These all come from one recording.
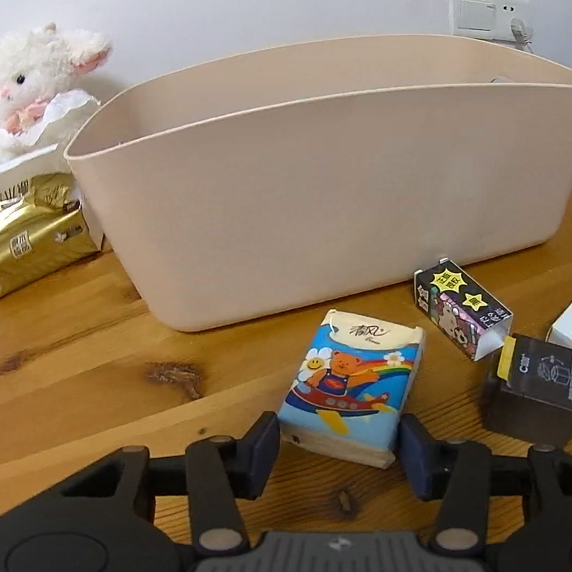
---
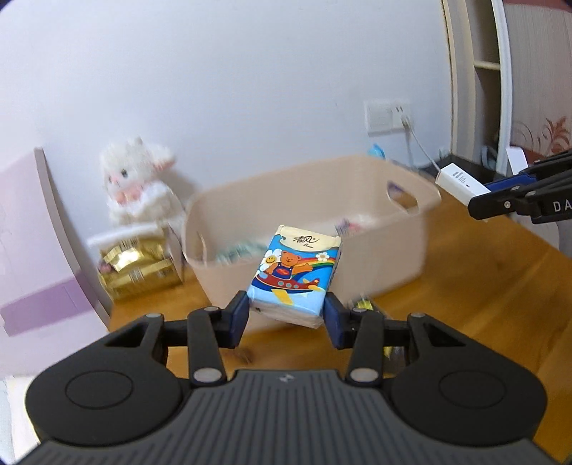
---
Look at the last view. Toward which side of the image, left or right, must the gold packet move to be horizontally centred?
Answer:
Right.
